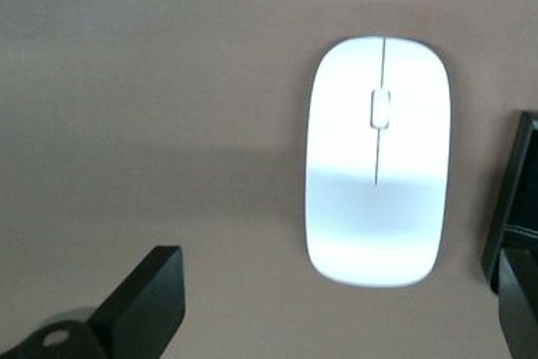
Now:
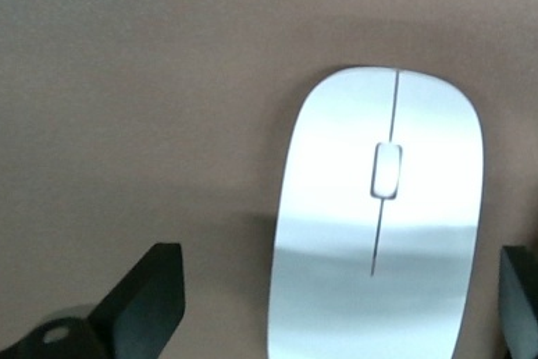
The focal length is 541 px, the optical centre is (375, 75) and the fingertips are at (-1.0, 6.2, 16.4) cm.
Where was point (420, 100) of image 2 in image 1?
[402, 58]
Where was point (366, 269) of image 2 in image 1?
[371, 183]
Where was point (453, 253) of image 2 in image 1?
[432, 166]
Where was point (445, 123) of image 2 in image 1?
[422, 74]
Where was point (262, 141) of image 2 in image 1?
[290, 98]
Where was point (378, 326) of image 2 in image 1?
[384, 223]
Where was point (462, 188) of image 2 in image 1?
[434, 119]
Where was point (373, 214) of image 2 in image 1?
[372, 142]
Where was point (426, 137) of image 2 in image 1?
[408, 85]
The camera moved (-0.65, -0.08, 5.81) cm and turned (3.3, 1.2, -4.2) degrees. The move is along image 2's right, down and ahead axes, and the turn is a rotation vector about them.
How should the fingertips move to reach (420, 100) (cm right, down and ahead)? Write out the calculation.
In image 1: (402, 58)
Lens distortion: small
Corrected for the turn = (402, 58) rotated by (-3.3, -1.2, 4.2) degrees = (391, 91)
Disparity in x = 391 - 420 = -29 px
Pixels from centre = 391 - 375 = 16 px
Depth = (focal length * move right - pixels from centre * move ahead) / disparity = (541 * (-0.65) - 16 * 5.81) / (-29) = (-351.65 - 92.96) / (-29) = -444.61 / (-29) = 15.3 cm
Right of the camera = (x - centre x) * depth / focal length = (420 - 375) * 15.3 / 541 = 1.3 cm
Down from the camera = (y - centre y) * depth / focal length = (100 - 75) * 15.3 / 541 = 0.7 cm
Offset = (right, down, depth) - fingertips = (1.3, 0.7, 15.3) - (-1.0, 6.2, 16.4) = (2.3, -5.5, -1.1) cm
Between the fingers? no
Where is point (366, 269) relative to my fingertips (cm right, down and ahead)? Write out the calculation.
In image 1: (371, 183)
Lens distortion: small
Corrected for the turn = (371, 183) rotated by (-3.3, -1.2, 4.2) degrees = (350, 215)
Disparity in y = 215 - 269 = -54 px
Pixels from centre = 215 - 75 = 140 px
Depth = (focal length * move down - pixels from centre * move ahead) / disparity = (541 * (-0.08) - 140 * 5.81) / (-54) = (-43.28 - 813.4) / (-54) = -856.68 / (-54) = 15.9 cm
Right of the camera = (x - centre x) * depth / focal length = (366 - 375) * 15.9 / 541 = -0.3 cm
Down from the camera = (y - centre y) * depth / focal length = (269 - 75) * 15.9 / 541 = 5.7 cm
Offset = (right, down, depth) - fingertips = (-0.3, 5.7, 15.9) - (-1.0, 6.2, 16.4) = (0.7, -0.5, -0.5) cm
Between the fingers? yes
